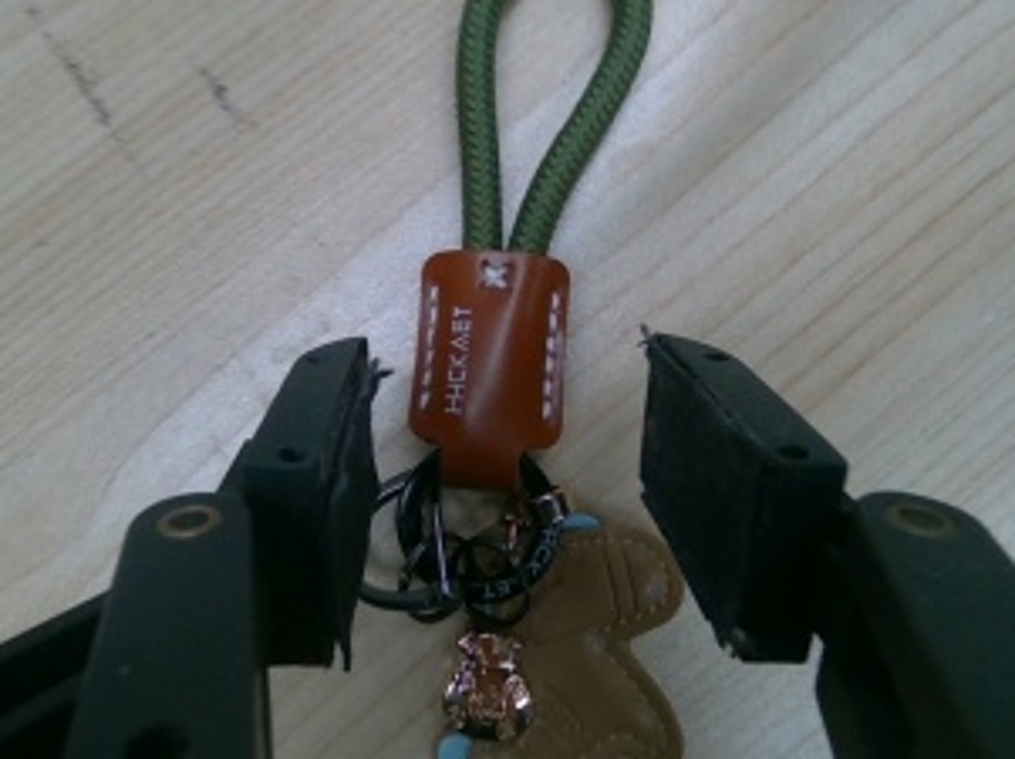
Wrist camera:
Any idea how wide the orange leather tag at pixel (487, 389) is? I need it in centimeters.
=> 2.4 centimeters
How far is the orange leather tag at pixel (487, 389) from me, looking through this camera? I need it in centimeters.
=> 12.0 centimeters
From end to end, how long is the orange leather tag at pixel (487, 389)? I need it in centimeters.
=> 3.9 centimeters
